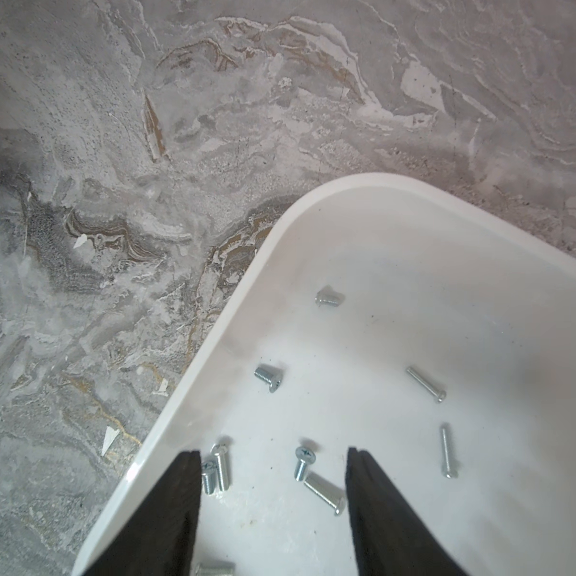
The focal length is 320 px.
Depth-wise, along the approach, the screw at pixel 437,392 lies in front of the fingers by 0.074 m.
The left/right gap between the gripper fingers and the screw at pixel 437,392 measures 0.089 m right.
